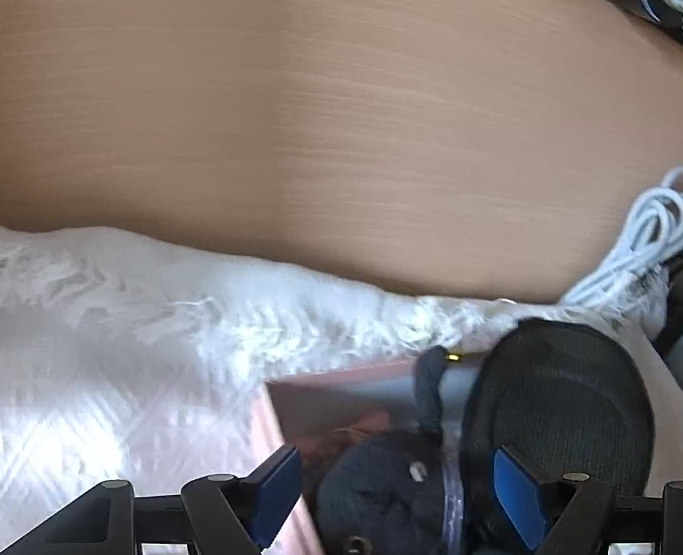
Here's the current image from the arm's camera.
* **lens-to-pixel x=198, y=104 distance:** 23.7 cm
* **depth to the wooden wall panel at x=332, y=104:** 25.5 cm
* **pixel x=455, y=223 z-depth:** 32.4 cm
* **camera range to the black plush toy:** 18.1 cm
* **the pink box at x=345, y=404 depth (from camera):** 27.1 cm
